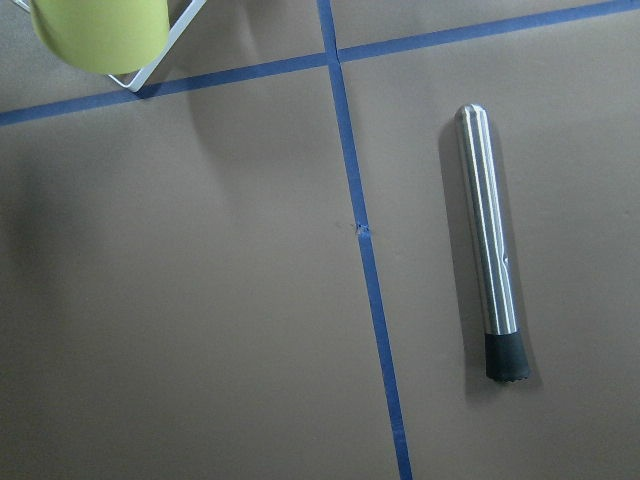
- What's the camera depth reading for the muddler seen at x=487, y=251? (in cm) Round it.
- 35 centimeters
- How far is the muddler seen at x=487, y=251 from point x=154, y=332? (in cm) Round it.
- 26 centimeters
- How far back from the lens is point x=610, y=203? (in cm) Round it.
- 36 centimeters
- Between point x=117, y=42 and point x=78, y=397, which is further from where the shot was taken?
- point x=78, y=397
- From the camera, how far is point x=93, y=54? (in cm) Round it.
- 25 centimeters
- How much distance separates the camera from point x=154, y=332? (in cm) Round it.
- 37 centimeters
